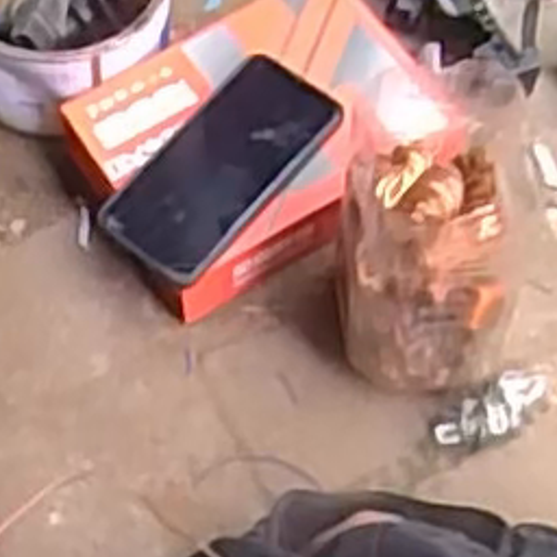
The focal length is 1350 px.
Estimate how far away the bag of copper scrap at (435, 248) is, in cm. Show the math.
Edge pixels: (465, 62), (420, 395)
Physical span ≈ 18.7 cm
Span in pixels = √((465 - 420)² + (395 - 62)²) = 336 px
Distance = focal length × physical span / span in pixels = 1350 × 18.7 / 336 = 75.1 cm
